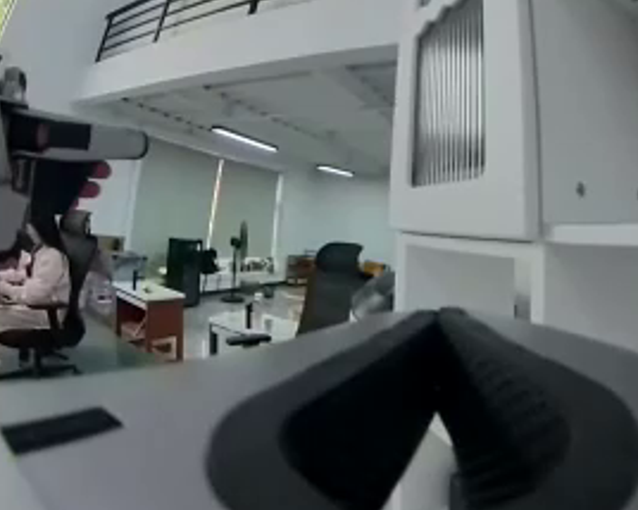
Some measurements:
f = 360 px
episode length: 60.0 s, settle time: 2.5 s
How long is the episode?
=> The episode is 60.0 s long.
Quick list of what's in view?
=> Gripper, cabinet, office chairs, desks, person, ceiling lights, railing
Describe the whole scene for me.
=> A black gripper sits close to the camera over a grey surface, next to white cabinetry on the right. Behind it is an open office with desks, chairs and a seated person in pink on the left. A railed upper level and lit ceiling lights are visible above.
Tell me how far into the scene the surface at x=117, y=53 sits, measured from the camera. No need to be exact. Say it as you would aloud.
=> Four hundred six centimetres
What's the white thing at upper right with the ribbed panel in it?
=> It's a white cabinet with a ribbed, glass-like panel in its door.
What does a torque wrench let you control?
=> It lets you tighten a fastener to a set torque.
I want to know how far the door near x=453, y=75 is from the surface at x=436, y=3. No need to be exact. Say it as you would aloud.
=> Thirteen centimetres
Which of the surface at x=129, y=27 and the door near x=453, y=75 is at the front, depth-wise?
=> The door near x=453, y=75
